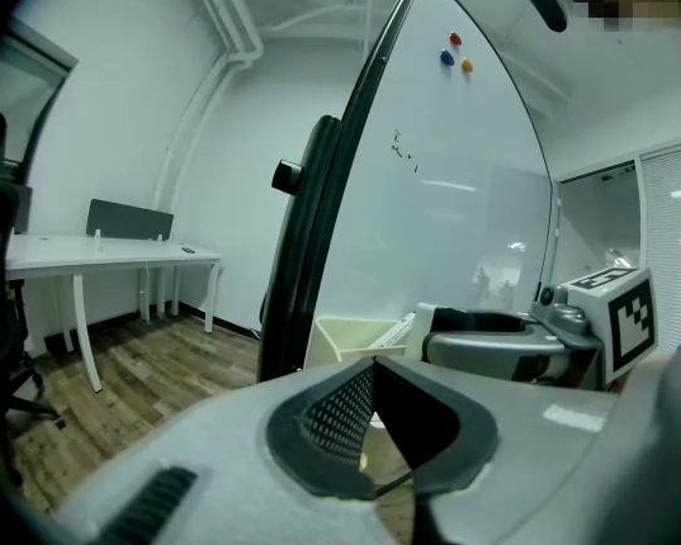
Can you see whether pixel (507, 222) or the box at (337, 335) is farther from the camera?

pixel (507, 222)

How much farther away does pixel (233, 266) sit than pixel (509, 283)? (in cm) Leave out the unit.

127.5

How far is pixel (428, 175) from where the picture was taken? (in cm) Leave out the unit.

19.5

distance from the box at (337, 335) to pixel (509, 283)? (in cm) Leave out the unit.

52.5

